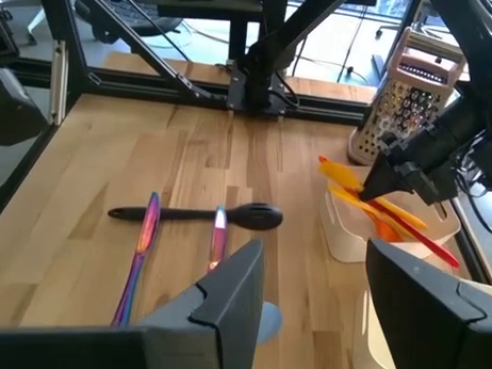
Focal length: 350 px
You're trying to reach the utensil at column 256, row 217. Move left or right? Left.
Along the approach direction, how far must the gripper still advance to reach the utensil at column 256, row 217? Approx. 40.9cm.
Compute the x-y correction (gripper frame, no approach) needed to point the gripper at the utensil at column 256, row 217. Left 6.2cm, then down 17.6cm.
